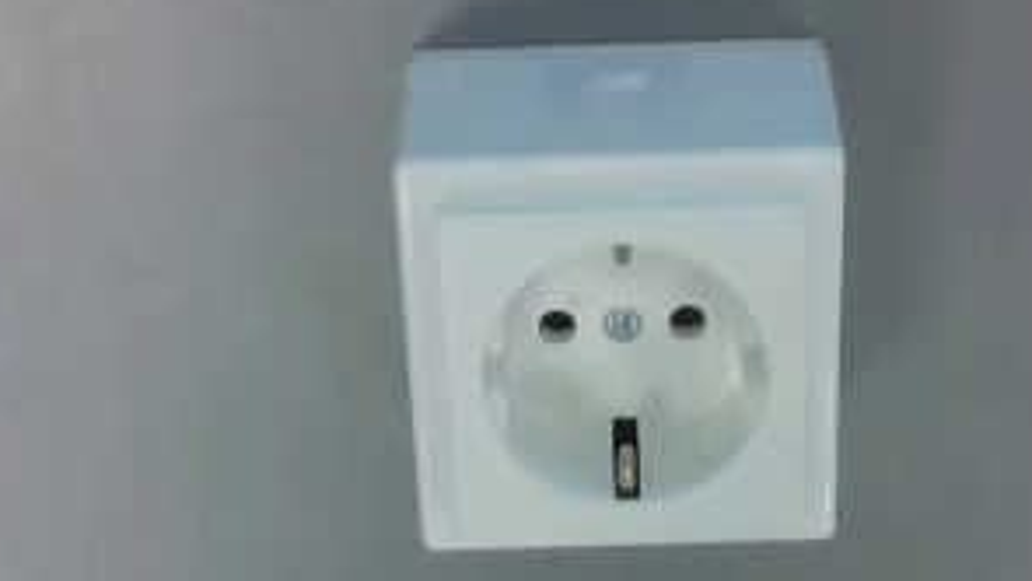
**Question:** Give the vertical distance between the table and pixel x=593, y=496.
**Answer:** Its height is 4.7 centimeters.

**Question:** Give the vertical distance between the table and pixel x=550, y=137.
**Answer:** Its height is 3.6 centimeters.

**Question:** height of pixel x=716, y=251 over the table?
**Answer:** Its height is 4.7 centimeters.

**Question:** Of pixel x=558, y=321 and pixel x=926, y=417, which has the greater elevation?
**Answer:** Pixel x=558, y=321 is higher.

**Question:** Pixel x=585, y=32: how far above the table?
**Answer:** It's 0.0 centimeters up.

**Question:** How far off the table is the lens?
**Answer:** The camera is at 31.5 centimeters.

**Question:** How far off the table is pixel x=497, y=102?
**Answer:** It's 2.2 centimeters up.

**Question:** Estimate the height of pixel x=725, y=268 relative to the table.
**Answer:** It's 4.8 centimeters up.

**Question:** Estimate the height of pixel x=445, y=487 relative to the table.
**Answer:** It's 4.7 centimeters up.

